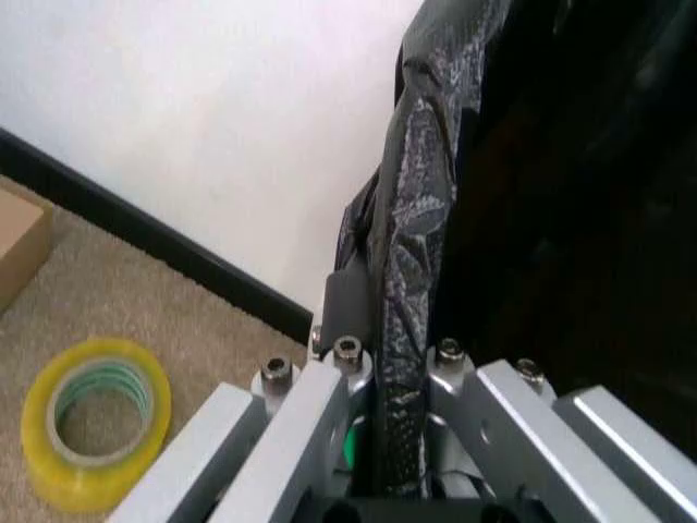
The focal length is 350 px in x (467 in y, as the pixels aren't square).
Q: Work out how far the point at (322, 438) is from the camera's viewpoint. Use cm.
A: It's roughly 7.4 cm from the lens.
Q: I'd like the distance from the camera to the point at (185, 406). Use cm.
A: Looks like 43.3 cm.
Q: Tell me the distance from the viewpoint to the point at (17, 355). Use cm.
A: 37.3 cm.
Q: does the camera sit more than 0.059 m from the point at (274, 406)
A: yes
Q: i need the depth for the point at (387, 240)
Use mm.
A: It's roughly 94 mm from the lens.
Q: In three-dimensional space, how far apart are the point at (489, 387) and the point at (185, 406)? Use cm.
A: Just about 43.8 cm.
